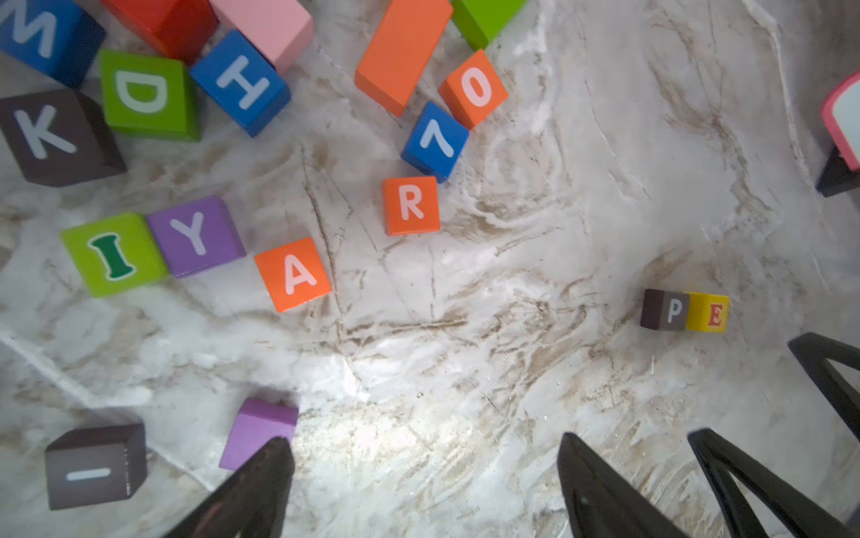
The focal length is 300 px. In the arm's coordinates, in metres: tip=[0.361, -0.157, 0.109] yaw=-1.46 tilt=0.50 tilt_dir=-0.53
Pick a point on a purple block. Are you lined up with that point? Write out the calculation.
Purple block: pixel (195, 232)
Going straight down, the gripper lands at: (376, 355)
Gap right in the image ≈ -0.086 m
Gap up in the image ≈ 0.068 m
Image right, in the arm's axes = (cos(yaw), sin(yaw)) = (cos(-1.46), sin(-1.46)) = (0.111, -0.994)
Image up, in the arm's axes = (-sin(yaw), cos(yaw)) = (0.994, 0.111)
Move = gap right × image right + gap up × image up = -0.086 × (0.111, -0.994) + 0.068 × (0.994, 0.111) = (0.058, 0.093) m
Goal = tip + move = (0.361, -0.157) + (0.058, 0.093) = (0.419, -0.064) m
Length of the move = √(0.058² + 0.093²) = 0.110 m
Lined up (within 0.02 m)? 0.110 ≥ 0.02, so no
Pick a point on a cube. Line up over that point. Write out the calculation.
Cube: pixel (234, 73)
Going straight down, the gripper lands at: (376, 355)
Gap right in the image ≈ -0.065 m
Gap up in the image ≈ 0.135 m
Image right, in the arm's axes = (cos(yaw), sin(yaw)) = (cos(-1.46), sin(-1.46)) = (0.111, -0.994)
Image up, in the arm's axes = (-sin(yaw), cos(yaw)) = (0.994, 0.111)
Move = gap right × image right + gap up × image up = -0.065 × (0.111, -0.994) + 0.135 × (0.994, 0.111) = (0.127, 0.080) m
Goal = tip + move = (0.361, -0.157) + (0.127, 0.080) = (0.488, -0.077) m
Length of the move = √(0.127² + 0.080²) = 0.150 m
Lined up before moving (within 0.02 m)? 0.150 ≥ 0.02, so no
